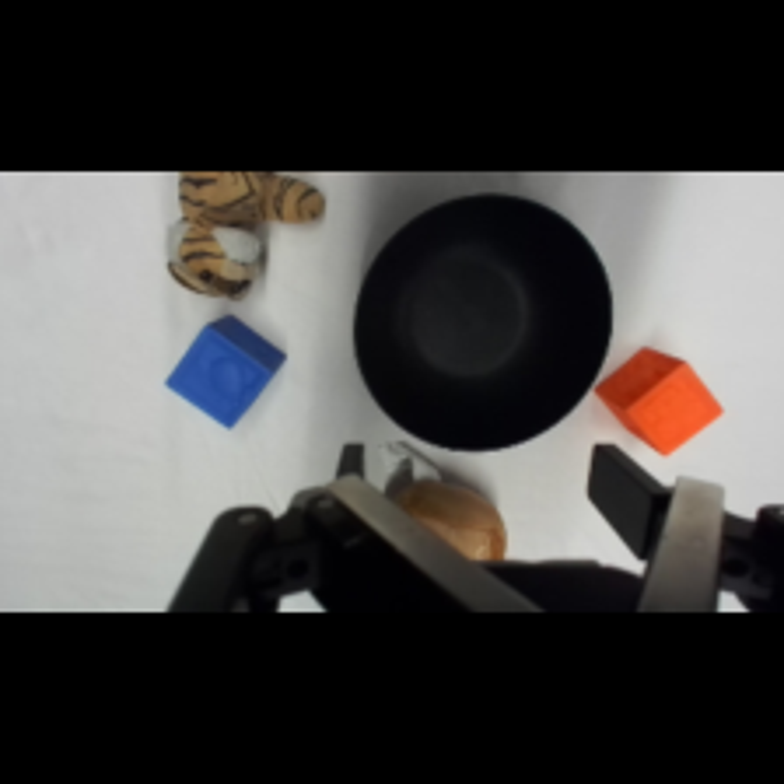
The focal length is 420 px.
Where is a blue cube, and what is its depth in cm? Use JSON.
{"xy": [225, 372], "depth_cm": 29.2}
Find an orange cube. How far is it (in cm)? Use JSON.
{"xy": [659, 400], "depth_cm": 31.8}
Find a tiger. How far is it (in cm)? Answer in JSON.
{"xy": [232, 229], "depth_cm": 27.1}
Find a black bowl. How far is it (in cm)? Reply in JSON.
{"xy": [484, 320], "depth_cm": 33.8}
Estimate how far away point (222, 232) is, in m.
0.27
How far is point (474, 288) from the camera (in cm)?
33.1
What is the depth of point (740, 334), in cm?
35.5
